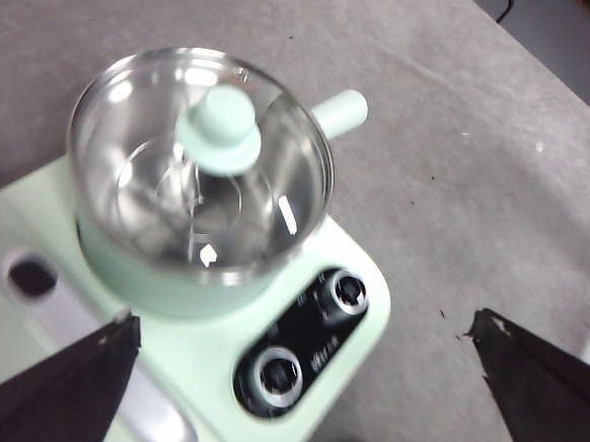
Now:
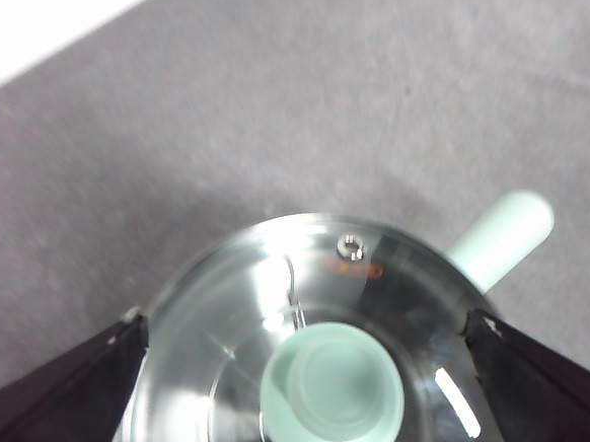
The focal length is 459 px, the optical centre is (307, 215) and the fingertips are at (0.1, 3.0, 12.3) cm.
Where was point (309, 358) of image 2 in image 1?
[213, 96]
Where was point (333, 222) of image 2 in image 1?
[230, 61]
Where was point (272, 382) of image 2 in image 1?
[185, 119]
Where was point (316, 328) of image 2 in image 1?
[217, 89]
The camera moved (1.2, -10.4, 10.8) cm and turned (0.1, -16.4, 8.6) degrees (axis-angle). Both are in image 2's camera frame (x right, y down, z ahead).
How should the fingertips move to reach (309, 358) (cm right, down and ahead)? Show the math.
In image 1: (213, 96)
Lens distortion: small
Corrected for the turn = (213, 96) rotated by (-0.1, 16.4, -8.6) degrees = (329, 105)
Parallax in y = 105 − 358 = -253 px
Pixels from centre = 105 − 215 = -110 px
Depth = (focal length × move down − pixels from centre × move ahead) ÷ parallax = (459 × (-10.4) − (-110) × 10.8) ÷ (-253) = (-4773.6 − (-1188)) ÷ (-253) = -3585.6 ÷ (-253) = 14.2 cm
Right of the camera = (x − centre x) × depth ÷ focal length = (309 − 307) × 14.2 ÷ 459 = 0.1 cm
Down from the camera = (y − centre y) × depth ÷ focal length = (358 − 215) × 14.2 ÷ 459 = 4.4 cm
Offset = (right, down, depth) − fingertips = (0.1, 4.4, 14.2) − (0.1, 3.0, 12.3) = (0.0, 1.4, 1.9) cm
Between the fingers? no
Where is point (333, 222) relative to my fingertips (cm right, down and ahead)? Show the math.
In image 1: (230, 61)
Lens distortion: small
Corrected for the turn = (230, 61) rotated by (-0.1, 16.4, -8.6) degrees = (340, 67)
Parallax in y = 67 − 222 = -155 px
Pixels from centre = 67 − 215 = -148 px
Depth = (focal length × move down − pixels from centre × move ahead) ÷ parallax = (459 × (-10.4) − (-148) × 10.8) ÷ (-155) = (-4773.6 − (-1598.4)) ÷ (-155) = -3175.2 ÷ (-155) = 20.5 cm
Right of the camera = (x − centre x) × depth ÷ focal length = (333 − 307) × 20.5 ÷ 459 = 1.2 cm
Down from the camera = (y − centre y) × depth ÷ focal length = (222 − 215) × 20.5 ÷ 459 = 0.3 cm
Offset = (right, down, depth) − fingertips = (1.2, 0.3, 20.5) − (0.1, 3.0, 12.3) = (1.1, -2.7, 8.2) cm
Between the fingers? no
